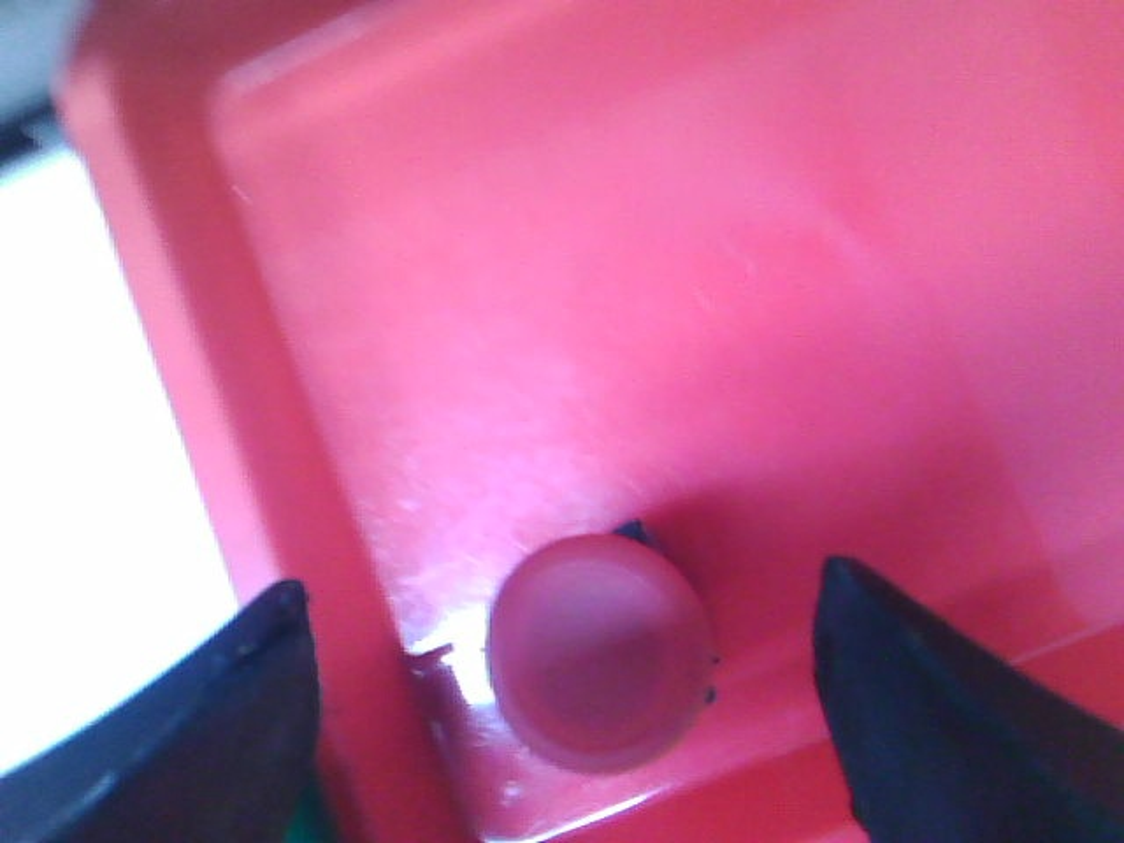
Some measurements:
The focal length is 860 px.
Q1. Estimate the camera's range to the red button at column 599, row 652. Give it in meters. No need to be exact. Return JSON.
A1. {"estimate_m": 0.14}

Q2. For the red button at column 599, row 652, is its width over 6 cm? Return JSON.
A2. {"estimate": false}

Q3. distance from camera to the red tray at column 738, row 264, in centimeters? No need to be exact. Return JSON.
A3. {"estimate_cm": 22}

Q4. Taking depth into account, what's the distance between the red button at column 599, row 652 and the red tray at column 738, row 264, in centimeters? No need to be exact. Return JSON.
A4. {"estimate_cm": 12}

